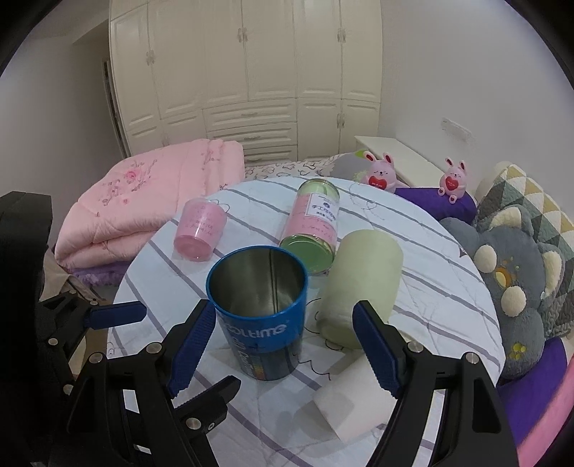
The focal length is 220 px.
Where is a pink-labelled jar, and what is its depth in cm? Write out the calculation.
Pixel: (316, 226)
Endpoints: (288, 217), (337, 233)
Apparent size = √((337 - 288)² + (233 - 217)²) = 52 px
Physical size ≈ 6.2 cm
Depth = focal length · physical size / apparent size = 220 · 6.2 / 52 = 26.2 cm
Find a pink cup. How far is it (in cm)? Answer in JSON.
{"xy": [199, 230], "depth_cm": 27.2}
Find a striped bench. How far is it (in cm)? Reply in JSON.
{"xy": [423, 287], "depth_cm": 24.4}
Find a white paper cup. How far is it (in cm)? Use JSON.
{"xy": [353, 406], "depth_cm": 11.8}
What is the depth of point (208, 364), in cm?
19.2
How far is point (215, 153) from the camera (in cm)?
117.9
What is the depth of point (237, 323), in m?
0.118
